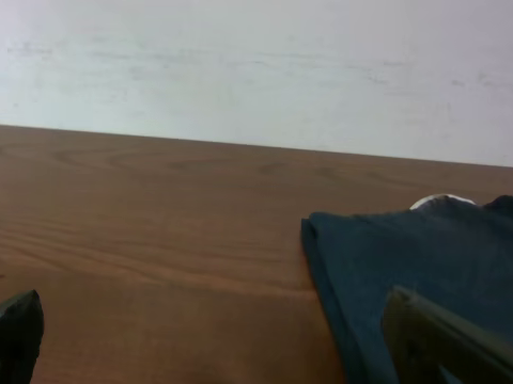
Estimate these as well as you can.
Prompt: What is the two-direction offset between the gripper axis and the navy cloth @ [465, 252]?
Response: 0.228 m to the right, 0.107 m down

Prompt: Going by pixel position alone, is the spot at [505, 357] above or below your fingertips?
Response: Below

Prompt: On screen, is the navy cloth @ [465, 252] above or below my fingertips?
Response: Above

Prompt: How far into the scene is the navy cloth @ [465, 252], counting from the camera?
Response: Approximately 0.308 m

